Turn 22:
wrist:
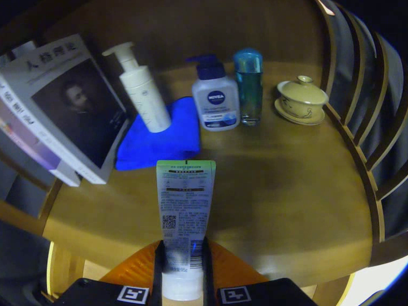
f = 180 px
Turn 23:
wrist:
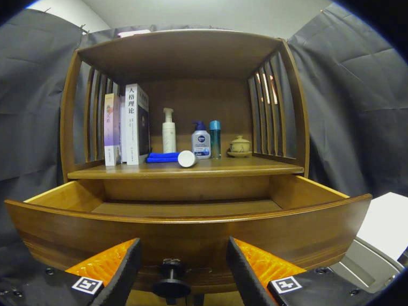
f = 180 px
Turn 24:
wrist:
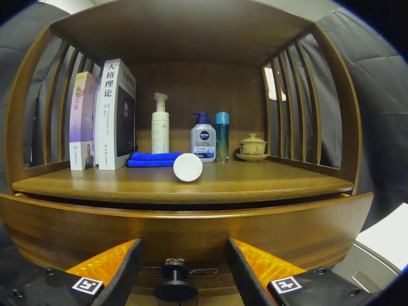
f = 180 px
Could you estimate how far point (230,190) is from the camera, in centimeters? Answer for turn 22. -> roughly 20.7 centimetres
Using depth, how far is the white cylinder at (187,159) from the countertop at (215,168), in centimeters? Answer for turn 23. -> roughly 7.2 centimetres
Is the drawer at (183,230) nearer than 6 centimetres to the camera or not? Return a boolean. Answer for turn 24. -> false
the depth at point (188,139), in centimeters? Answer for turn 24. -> roughly 49.6 centimetres
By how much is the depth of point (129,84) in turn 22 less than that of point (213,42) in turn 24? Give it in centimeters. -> 14.6 centimetres
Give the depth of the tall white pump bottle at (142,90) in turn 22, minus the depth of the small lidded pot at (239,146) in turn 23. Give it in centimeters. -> -33.5 centimetres
